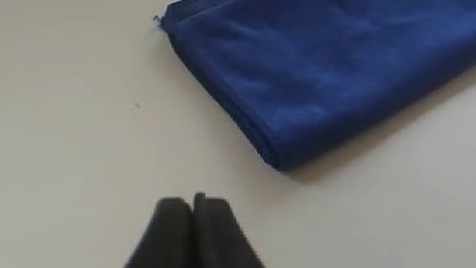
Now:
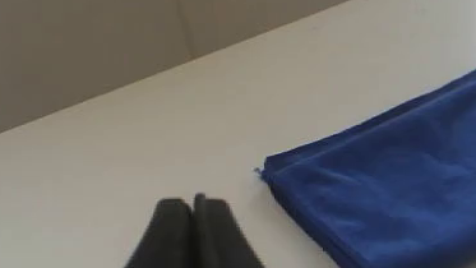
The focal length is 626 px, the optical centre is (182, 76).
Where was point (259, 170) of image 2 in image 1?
[159, 17]
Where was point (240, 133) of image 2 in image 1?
out of view
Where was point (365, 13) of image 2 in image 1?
out of view
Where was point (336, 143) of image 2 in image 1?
out of view
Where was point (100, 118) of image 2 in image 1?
out of view
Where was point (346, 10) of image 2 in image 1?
out of view
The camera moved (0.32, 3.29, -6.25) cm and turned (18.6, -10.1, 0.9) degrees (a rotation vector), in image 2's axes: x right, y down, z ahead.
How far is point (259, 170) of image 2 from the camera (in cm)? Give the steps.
Same point in image 1: (159, 17)
Lens distortion: small
Without the rotation = (159, 17) rotated by (-18.6, 10.1, -0.9) degrees = (272, 223)
Disparity in y = 223 - 170 = 53 px
Pixels from centre = 223 - 76 = 147 px
Depth = (focal length * move down - pixels from centre * move ahead) / disparity = (626 * 3.29 - 147 * (-6.25)) / 53 = (2059.54 - (-918.75)) / 53 = 2978.29 / 53 = 56.2 cm
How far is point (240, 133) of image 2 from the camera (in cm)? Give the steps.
Same point in image 1: out of view, so can't triangulate
Depth by eye: about 62.5 cm
